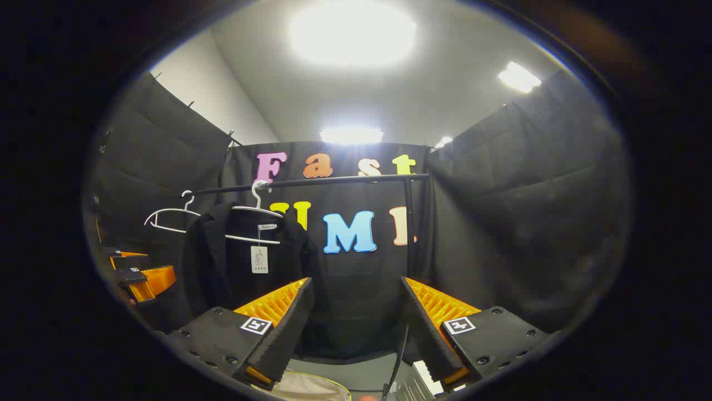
the jacket at (245,267) distance from viewpoint = 40.5 cm.
the spot at (382,307) distance from viewpoint = 92.7 cm.
the spot at (236,209) camera distance = 40.6 cm.
